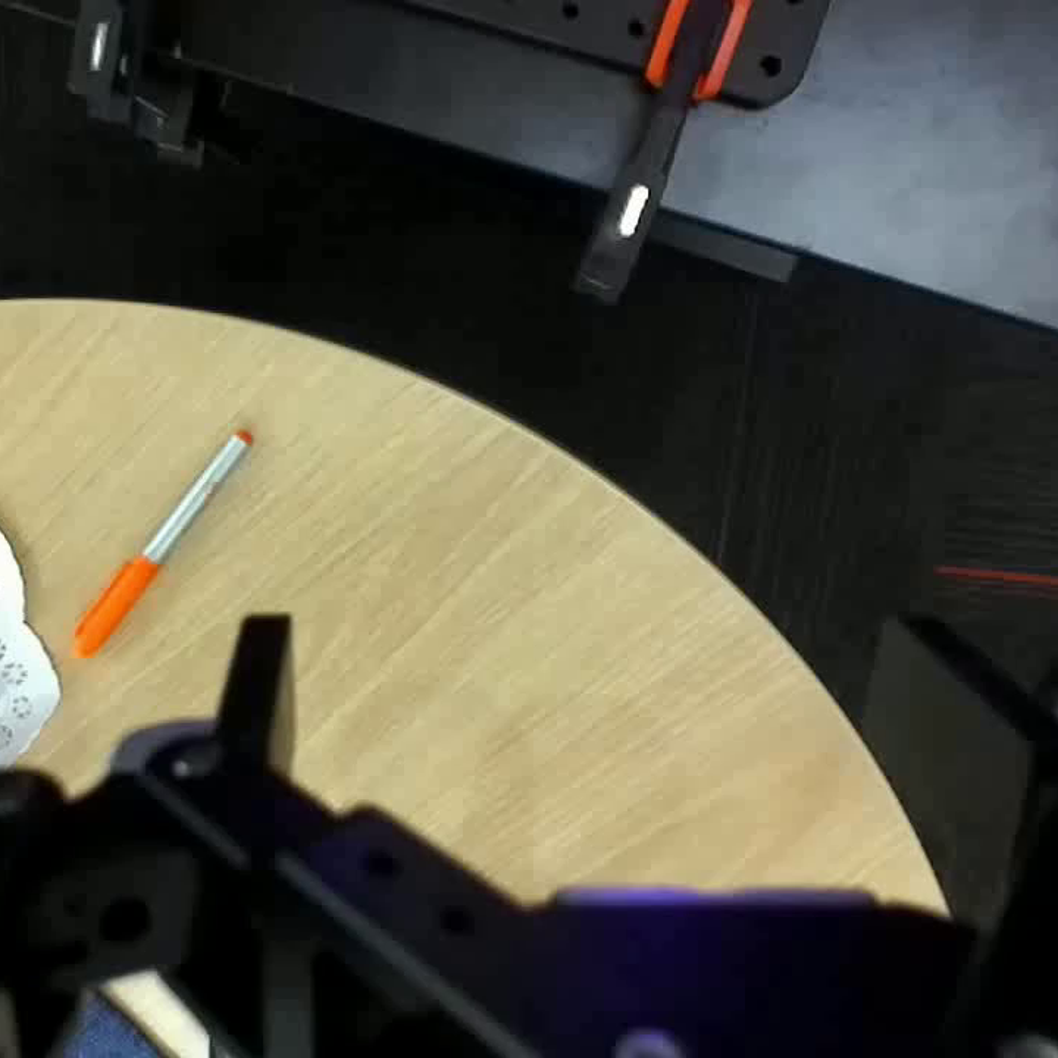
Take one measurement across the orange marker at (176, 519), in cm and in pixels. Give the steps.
Physical size ≈ 13.6 cm
Endpoints: (76, 653), (243, 431)
Apparent size = √((243 - 76)² + (653 - 431)²) = 278 px
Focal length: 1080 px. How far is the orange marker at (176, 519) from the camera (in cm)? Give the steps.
Depth = focal length · physical size / apparent size = 1080 · 13.6 / 278 = 52.8 cm
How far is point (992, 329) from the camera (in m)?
1.217
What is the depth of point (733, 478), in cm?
128.1
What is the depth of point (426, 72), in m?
0.511
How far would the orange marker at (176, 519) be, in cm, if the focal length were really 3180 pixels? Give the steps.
Depth = focal length · physical size / apparent size = 3180 · 13.6 / 278 = 155.6 cm
